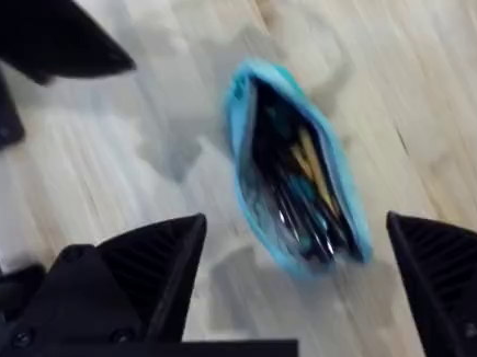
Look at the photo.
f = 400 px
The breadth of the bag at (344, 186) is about 10.2 cm.
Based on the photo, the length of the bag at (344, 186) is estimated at 21.0 cm.
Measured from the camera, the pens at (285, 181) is 40.2 cm away.
